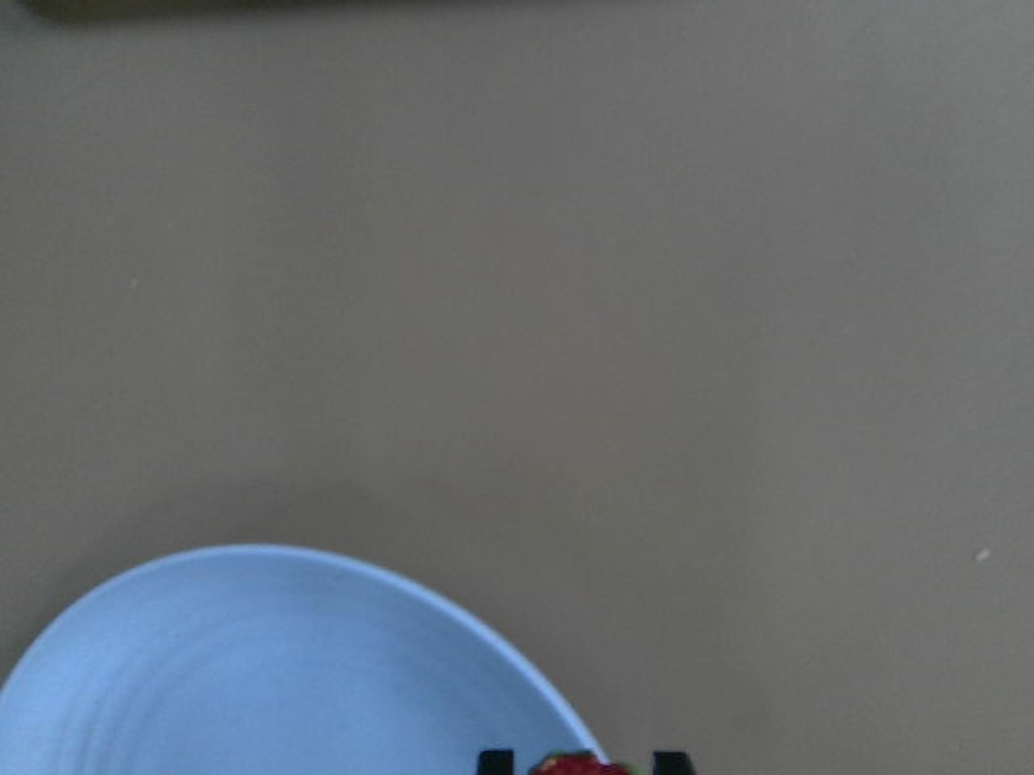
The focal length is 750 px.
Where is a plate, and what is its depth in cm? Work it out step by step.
Position in the image: (220, 661)
Opposite edges: (21, 660), (525, 660)
Size in the image = 525 - 21 = 504 px
True size ~ 15.4 cm
Depth = focal length * true size / size in the image = 750 * 15.4 / 504 = 22.9 cm
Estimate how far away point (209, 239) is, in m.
0.24
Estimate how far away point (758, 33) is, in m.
0.21
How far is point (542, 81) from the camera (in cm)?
22.0
